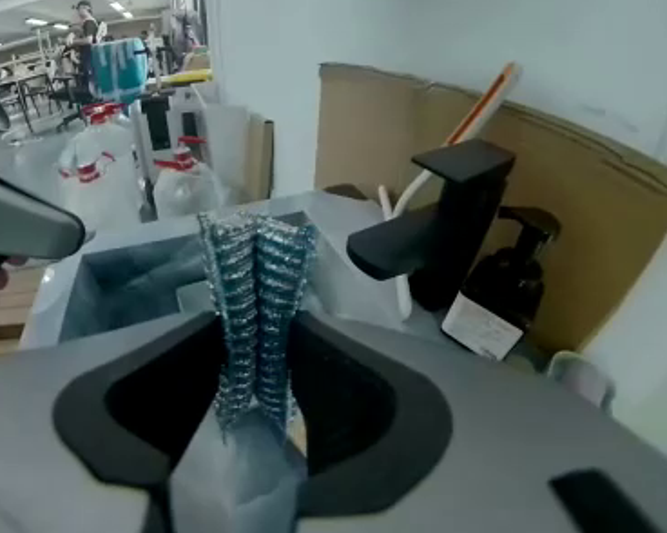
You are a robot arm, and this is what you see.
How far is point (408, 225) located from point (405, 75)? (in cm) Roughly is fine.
Approximately 27 cm
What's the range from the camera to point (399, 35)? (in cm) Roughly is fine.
Approximately 32 cm
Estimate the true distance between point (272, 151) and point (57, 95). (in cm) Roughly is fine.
Approximately 360 cm
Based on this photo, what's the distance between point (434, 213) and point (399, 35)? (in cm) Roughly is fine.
Approximately 30 cm
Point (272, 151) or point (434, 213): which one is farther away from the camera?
Point (272, 151)
